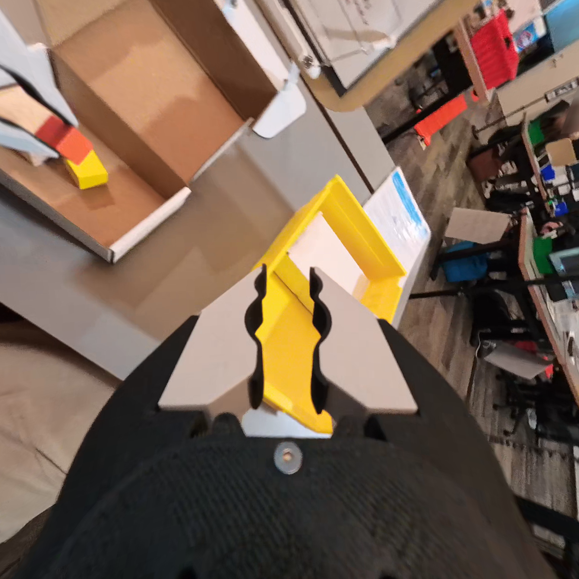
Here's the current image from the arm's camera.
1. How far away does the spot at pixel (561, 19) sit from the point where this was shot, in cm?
424.9 centimeters
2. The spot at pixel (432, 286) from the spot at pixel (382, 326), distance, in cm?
258.0 centimeters
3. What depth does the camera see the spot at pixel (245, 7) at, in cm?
41.3 centimeters
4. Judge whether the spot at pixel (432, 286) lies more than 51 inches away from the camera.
Yep
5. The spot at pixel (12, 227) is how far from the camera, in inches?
8.7 inches
